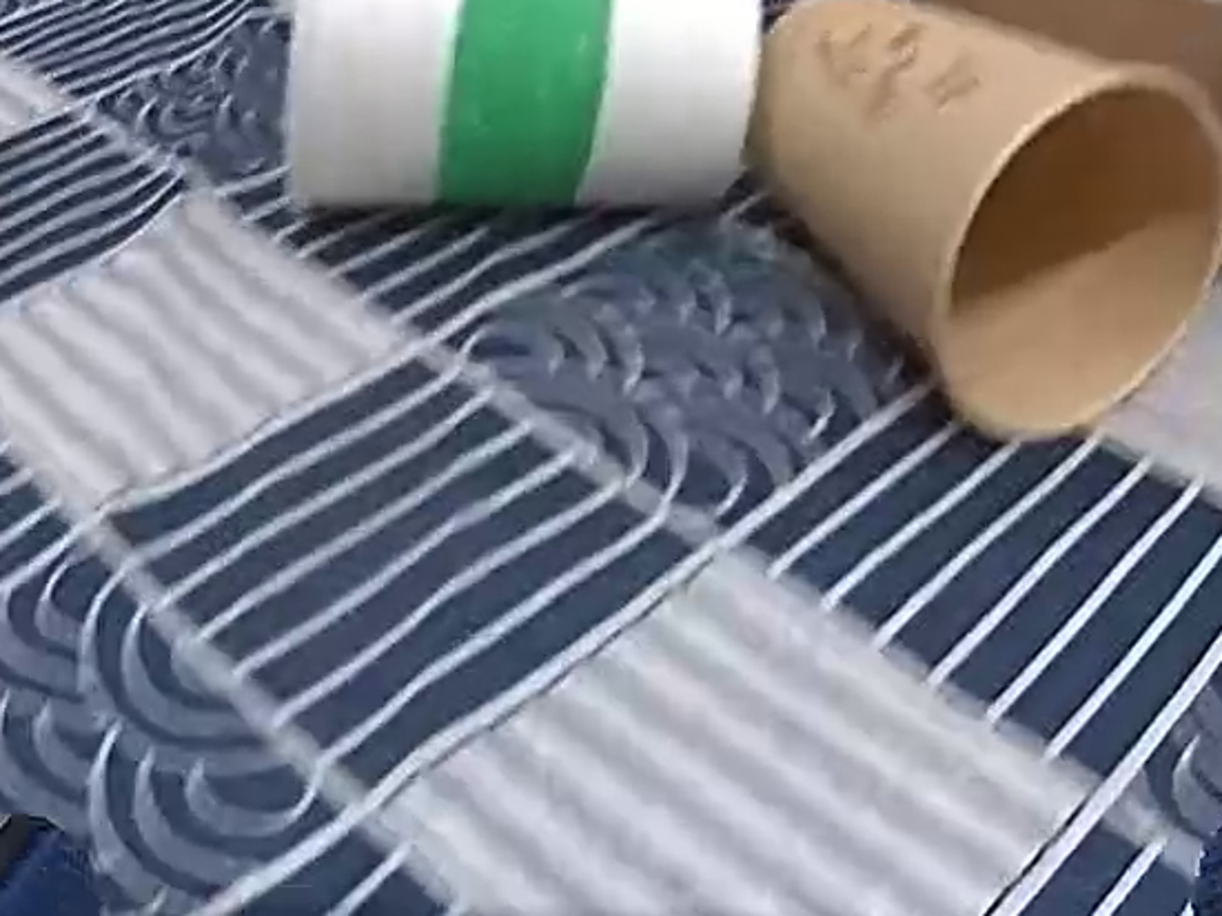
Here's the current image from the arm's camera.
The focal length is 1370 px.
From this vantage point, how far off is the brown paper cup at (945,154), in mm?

220 mm or so.

